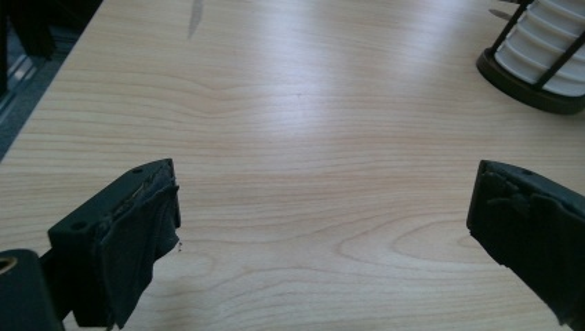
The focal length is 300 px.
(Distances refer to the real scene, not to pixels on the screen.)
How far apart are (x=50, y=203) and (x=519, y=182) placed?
0.537 feet

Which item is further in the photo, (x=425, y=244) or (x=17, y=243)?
(x=425, y=244)

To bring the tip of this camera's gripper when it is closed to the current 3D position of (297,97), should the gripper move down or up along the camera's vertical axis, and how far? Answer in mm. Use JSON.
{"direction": "up", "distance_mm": 54}

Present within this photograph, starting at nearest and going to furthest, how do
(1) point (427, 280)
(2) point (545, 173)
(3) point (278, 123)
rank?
(1) point (427, 280) → (3) point (278, 123) → (2) point (545, 173)

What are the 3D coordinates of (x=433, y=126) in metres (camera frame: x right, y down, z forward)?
(0.106, -0.029, 0.220)

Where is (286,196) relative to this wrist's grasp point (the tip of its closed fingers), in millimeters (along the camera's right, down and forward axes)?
(-13, 9, 36)

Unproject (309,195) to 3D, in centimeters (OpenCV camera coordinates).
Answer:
(1.0, 1.5, 15.3)

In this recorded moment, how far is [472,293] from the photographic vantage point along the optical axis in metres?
0.13

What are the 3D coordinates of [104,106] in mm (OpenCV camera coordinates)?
(-104, -32, 165)

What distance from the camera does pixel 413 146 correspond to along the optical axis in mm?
198

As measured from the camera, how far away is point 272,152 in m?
0.17

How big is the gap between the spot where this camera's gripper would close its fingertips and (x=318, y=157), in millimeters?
61

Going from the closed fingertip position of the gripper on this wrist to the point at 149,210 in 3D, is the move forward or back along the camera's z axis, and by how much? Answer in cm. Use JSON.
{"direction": "back", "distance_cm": 3.8}

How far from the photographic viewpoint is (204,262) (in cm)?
11.9

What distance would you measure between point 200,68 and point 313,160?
4.25 inches

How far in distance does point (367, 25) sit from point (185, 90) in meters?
0.24

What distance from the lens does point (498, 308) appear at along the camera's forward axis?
0.13 metres

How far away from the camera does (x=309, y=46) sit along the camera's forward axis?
0.27 m

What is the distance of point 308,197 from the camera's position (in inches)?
5.95

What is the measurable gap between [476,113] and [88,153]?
27.4cm

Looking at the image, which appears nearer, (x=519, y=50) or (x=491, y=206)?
(x=491, y=206)

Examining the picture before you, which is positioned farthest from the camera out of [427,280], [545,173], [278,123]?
[545,173]

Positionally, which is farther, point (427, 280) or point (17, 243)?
point (427, 280)

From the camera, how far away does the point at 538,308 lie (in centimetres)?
13.5

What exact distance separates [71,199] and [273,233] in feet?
0.29

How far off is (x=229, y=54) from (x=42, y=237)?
16.9 centimetres

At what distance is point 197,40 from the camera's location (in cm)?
23.5
